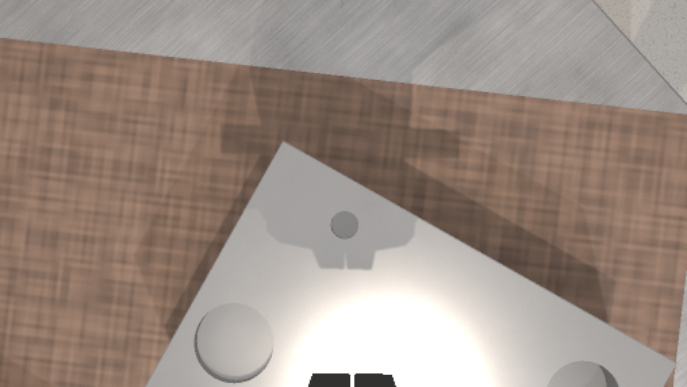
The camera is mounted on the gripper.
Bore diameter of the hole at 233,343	3 cm
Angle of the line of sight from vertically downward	2°
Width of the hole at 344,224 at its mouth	1 cm
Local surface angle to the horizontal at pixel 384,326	0°
